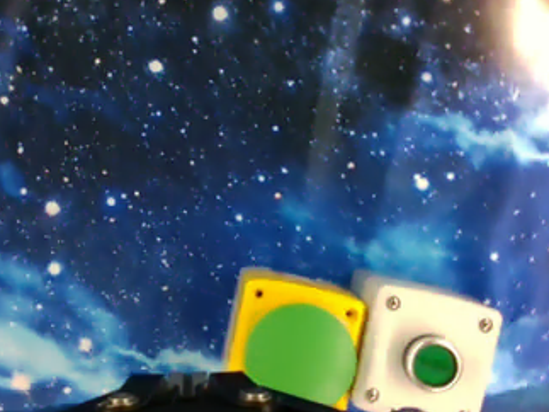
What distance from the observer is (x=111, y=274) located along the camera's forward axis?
489mm

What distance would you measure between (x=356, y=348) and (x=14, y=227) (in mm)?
226

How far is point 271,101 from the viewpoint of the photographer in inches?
19.47

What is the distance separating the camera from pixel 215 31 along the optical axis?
0.489m

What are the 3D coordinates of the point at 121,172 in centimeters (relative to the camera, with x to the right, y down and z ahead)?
(-9.8, -2.1, 48.7)

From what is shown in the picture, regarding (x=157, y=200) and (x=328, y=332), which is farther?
(x=157, y=200)

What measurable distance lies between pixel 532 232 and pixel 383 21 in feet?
0.544

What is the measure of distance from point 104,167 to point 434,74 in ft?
0.722

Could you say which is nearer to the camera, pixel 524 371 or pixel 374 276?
pixel 374 276

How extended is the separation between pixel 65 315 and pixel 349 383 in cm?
18.7

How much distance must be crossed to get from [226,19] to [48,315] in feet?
0.730

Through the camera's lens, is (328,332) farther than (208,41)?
No

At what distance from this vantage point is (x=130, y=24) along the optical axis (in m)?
0.483

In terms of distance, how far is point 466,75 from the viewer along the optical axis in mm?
507

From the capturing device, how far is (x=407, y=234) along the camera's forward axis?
50.7 cm

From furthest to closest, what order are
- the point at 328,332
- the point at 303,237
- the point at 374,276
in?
the point at 303,237, the point at 374,276, the point at 328,332

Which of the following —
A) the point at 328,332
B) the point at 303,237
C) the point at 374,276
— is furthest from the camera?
the point at 303,237

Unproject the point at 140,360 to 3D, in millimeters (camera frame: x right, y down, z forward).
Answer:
(-87, 100, 493)

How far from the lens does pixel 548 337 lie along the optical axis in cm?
52.0

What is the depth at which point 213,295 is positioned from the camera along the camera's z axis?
1.627 ft

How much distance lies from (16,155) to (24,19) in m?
0.087

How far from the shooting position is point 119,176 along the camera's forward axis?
1.596 feet

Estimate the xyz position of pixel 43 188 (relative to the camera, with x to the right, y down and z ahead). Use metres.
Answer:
(-0.148, -0.011, 0.482)
